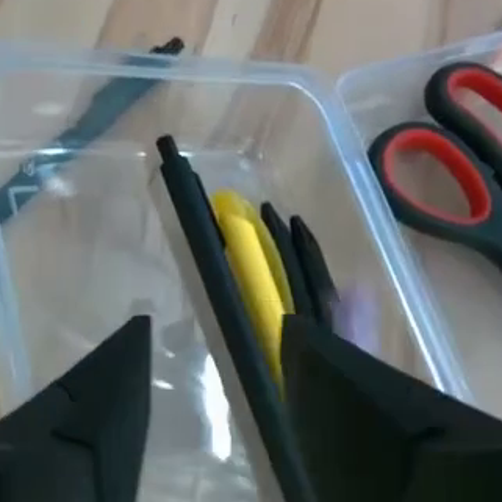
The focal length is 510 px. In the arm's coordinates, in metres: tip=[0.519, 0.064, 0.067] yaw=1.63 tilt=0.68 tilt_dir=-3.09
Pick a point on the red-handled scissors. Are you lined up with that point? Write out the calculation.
Red-handled scissors: pixel (501, 180)
Where the gripper would land, going straight down: (209, 378)
Offset right in the picture ≈ 0.110 m
Offset up in the picture ≈ 0.073 m
Picture right, in the arm's axes = (cos(yaw), sin(yaw)) = (cos(1.63), sin(1.63)) = (-0.059, 0.998)
Picture up, in the arm's axes = (-sin(yaw), cos(yaw)) = (-0.998, -0.059)
Move = offset right * picture right + offset up * picture up = 0.110 * (-0.059, 0.998) + 0.073 * (-0.998, -0.059) = (-0.079, 0.105) m
Goal = tip + move = (0.519, 0.064) + (-0.079, 0.105) = (0.440, 0.169) m
Distance to move = sqrt((-0.079)^2 + 0.105^2) = 0.131 m
Lined up (within 0.02 m)? 0.131 >= 0.02, so no
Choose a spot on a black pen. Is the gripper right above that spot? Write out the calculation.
Black pen: pixel (204, 233)
Where the gripper would land, going straight down: (209, 378)
Offset right in the picture ≈ -0.003 m
Offset up in the picture ≈ 0.043 m
Picture right, in the arm's axes = (cos(yaw), sin(yaw)) = (cos(1.63), sin(1.63)) = (-0.059, 0.998)
Picture up, in the arm's axes = (-sin(yaw), cos(yaw)) = (-0.998, -0.059)
Move = offset right * picture right + offset up * picture up = -0.003 * (-0.059, 0.998) + 0.043 * (-0.998, -0.059) = (-0.043, -0.006) m
Goal = tip + move = (0.519, 0.064) + (-0.043, -0.006) = (0.476, 0.058) m
Distance to move = sqrt((-0.043)^2 + (-0.006)^2) = 0.043 m
Lined up (within 0.02 m)? 0.043 >= 0.02, so no
